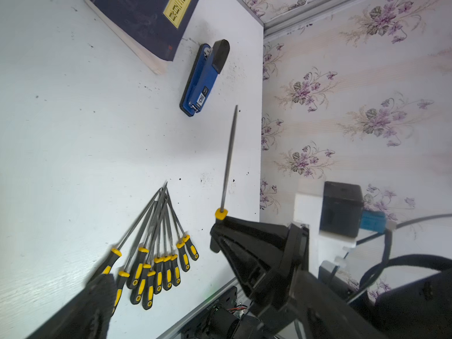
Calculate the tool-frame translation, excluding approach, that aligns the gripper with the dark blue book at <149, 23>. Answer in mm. Left by 91 millimetres and up by 145 millimetres
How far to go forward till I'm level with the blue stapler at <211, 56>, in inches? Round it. 15 inches
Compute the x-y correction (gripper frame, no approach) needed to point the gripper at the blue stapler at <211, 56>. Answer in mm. Right by 10 millimetres and up by 105 millimetres
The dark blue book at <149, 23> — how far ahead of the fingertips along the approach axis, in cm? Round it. 32 centimetres
